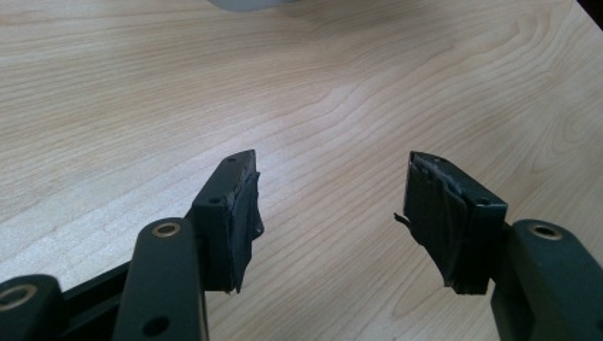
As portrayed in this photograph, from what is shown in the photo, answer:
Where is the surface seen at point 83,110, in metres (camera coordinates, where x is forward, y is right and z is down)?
(0.144, -0.103, -0.029)

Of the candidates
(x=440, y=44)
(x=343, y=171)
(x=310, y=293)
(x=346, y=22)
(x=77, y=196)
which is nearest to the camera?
(x=77, y=196)

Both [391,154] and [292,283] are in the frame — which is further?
[391,154]

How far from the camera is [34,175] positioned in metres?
0.128

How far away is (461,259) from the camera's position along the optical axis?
0.076 metres

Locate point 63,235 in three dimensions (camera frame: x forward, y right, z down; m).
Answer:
(0.124, -0.096, 0.026)

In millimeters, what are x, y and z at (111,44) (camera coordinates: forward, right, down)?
(161, -100, -66)

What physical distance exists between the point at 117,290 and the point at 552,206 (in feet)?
0.993

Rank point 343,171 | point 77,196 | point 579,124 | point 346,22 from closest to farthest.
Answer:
point 77,196, point 343,171, point 346,22, point 579,124

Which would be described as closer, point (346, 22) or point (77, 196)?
point (77, 196)

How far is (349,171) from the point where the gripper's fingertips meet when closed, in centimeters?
7.8

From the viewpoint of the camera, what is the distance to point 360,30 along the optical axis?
0.792ft

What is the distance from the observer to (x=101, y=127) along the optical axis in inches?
5.68

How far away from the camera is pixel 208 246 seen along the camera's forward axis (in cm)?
7.4

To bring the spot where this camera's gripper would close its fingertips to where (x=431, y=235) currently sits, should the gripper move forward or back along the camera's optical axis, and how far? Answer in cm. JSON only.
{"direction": "back", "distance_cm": 2.3}

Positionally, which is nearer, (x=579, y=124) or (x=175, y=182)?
(x=175, y=182)

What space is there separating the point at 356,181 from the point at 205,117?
0.307ft

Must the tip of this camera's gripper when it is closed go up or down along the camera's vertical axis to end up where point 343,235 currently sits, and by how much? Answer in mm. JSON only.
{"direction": "down", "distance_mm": 33}

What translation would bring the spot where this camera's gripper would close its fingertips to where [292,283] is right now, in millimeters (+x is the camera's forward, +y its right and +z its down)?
(38, -14, 53)

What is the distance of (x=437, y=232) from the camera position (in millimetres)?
85

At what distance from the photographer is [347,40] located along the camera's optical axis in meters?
0.231

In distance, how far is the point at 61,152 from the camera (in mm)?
134

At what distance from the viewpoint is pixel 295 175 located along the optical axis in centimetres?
17.2

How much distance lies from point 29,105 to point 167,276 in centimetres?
13.5

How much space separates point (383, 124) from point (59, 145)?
7.14 inches

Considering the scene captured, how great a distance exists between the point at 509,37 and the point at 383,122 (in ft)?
0.764

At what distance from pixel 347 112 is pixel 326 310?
12.1 centimetres
